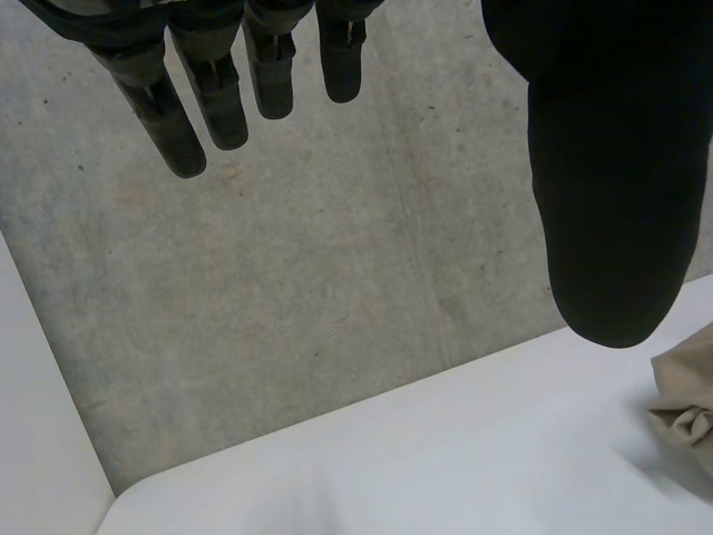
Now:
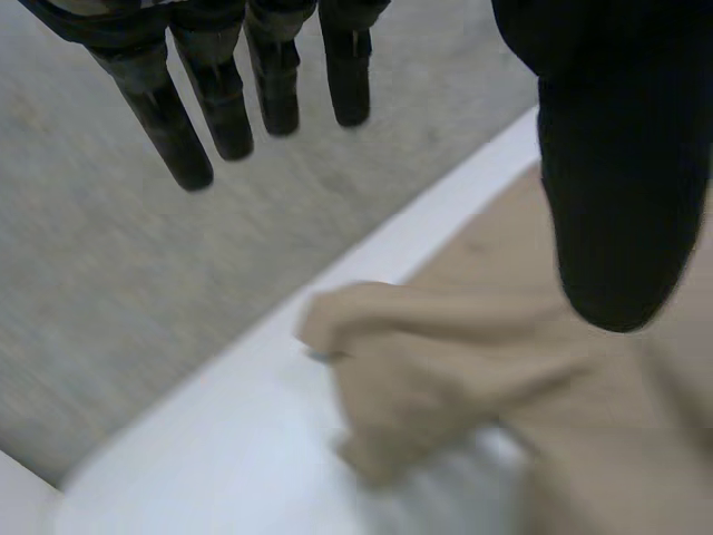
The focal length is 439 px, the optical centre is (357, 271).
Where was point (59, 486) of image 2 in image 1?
[118, 494]
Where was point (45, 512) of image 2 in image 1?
[101, 514]
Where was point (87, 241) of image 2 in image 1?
[231, 289]
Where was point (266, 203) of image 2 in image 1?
[386, 306]
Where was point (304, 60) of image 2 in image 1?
[461, 198]
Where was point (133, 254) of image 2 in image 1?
[261, 312]
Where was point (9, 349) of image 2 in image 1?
[134, 356]
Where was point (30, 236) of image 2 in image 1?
[192, 271]
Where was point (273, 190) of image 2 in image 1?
[396, 296]
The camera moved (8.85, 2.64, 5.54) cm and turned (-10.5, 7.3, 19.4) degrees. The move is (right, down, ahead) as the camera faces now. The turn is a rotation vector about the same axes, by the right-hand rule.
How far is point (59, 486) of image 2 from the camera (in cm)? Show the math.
Match in image 1: (118, 494)
Lens distortion: small
With the camera's turn undone = (118, 494) rotated by (10.5, -7.3, -19.4) degrees = (142, 485)
Disparity in x = 142 - 59 = 83 px
Pixels from centre = 142 - 357 = -215 px
Depth = (focal length · move right - pixels from centre · move ahead) / disparity = (439 · 8.85 - (-215) · 5.54) / 83 = (3885.15 - (-1191.1)) / 83 = 5076.25 / 83 = 61.2 cm
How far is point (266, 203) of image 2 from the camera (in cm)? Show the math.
Match in image 1: (386, 306)
Lens distortion: small
With the camera's turn undone = (386, 306) rotated by (10.5, -7.3, -19.4) degrees = (327, 225)
Disparity in x = 327 - 266 = 61 px
Pixels from centre = 327 - 357 = -30 px
Depth = (focal length · move right - pixels from centre · move ahead) / disparity = (439 · 8.85 - (-30) · 5.54) / 61 = (3885.15 - (-166.2)) / 61 = 4051.35 / 61 = 66.4 cm
